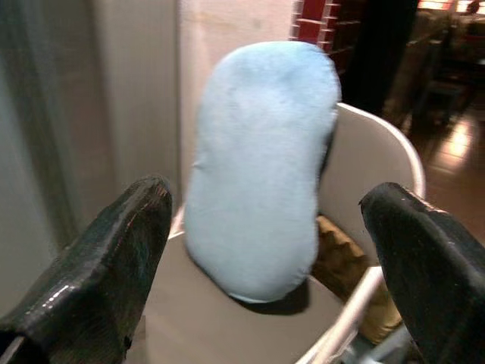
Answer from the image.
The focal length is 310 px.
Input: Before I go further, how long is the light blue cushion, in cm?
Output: I make the light blue cushion about 43.3 centimeters.
